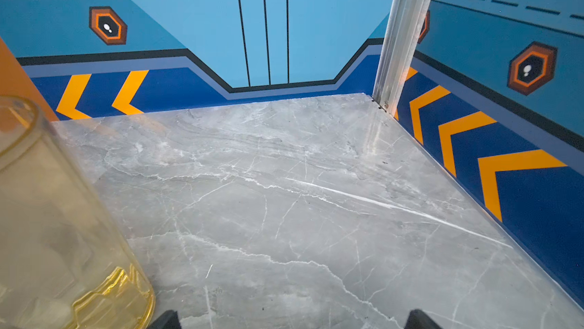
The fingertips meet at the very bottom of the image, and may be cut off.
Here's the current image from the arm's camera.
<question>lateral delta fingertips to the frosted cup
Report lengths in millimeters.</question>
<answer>109 left</answer>
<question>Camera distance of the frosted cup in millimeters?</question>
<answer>110</answer>
